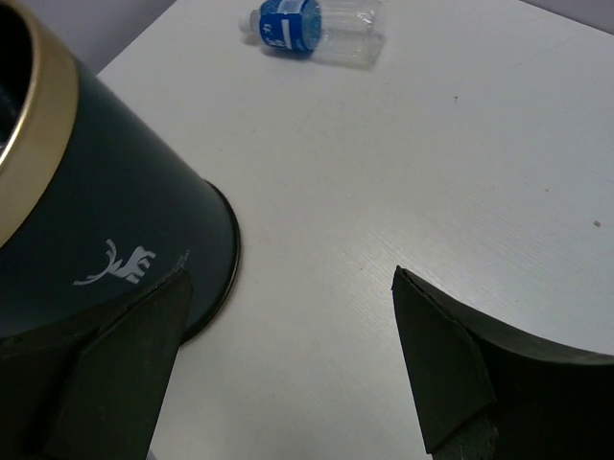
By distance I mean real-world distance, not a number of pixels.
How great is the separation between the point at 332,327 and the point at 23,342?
0.338m

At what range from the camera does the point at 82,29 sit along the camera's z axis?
609mm

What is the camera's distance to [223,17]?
603 mm

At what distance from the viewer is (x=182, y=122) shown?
0.544m

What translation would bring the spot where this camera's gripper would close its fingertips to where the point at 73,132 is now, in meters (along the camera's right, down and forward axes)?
(-0.130, -0.077, 0.067)

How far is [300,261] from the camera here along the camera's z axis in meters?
0.429

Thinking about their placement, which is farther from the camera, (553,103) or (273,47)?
(273,47)

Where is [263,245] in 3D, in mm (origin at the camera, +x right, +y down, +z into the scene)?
(-52, 12, 446)

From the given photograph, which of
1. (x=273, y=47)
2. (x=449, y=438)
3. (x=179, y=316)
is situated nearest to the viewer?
(x=449, y=438)

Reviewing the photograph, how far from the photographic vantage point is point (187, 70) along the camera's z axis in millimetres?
580

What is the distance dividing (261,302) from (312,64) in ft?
1.106

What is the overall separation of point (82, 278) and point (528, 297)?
38.5cm

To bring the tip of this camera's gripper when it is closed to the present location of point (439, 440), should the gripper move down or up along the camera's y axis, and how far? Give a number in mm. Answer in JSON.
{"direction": "down", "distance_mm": 38}

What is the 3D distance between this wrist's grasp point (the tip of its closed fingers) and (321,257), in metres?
0.276

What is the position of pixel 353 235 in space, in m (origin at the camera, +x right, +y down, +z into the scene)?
(0.052, -0.001, 0.425)

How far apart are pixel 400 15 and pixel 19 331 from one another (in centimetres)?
56.4

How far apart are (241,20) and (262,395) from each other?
503mm

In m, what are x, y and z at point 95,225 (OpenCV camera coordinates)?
(-0.138, -0.007, 0.243)

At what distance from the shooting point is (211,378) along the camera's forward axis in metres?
0.406

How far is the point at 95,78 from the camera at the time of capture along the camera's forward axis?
25.9 centimetres

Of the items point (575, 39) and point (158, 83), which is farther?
point (158, 83)

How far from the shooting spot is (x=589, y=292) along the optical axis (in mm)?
351

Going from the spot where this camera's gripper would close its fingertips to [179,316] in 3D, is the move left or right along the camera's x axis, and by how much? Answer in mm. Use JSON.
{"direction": "left", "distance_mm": 41}

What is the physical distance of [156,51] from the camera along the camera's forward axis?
2.011 feet

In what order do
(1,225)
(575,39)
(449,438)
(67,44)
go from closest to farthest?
(449,438) → (1,225) → (575,39) → (67,44)

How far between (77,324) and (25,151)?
0.496 ft

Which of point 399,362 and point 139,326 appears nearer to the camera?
point 139,326
